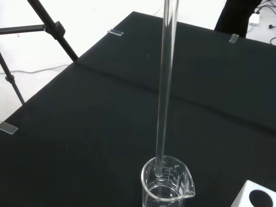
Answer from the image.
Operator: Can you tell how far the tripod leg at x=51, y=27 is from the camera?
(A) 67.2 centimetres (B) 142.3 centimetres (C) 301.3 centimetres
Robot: (A)
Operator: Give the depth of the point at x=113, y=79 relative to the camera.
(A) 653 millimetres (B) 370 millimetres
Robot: (A)
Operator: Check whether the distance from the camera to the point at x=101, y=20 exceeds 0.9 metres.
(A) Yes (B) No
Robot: (A)
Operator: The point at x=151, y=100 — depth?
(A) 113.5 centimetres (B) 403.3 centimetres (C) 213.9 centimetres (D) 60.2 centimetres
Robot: (D)
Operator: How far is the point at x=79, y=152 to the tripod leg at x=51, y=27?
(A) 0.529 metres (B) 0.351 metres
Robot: (B)
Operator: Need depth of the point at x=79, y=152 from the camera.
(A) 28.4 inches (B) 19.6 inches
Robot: (B)
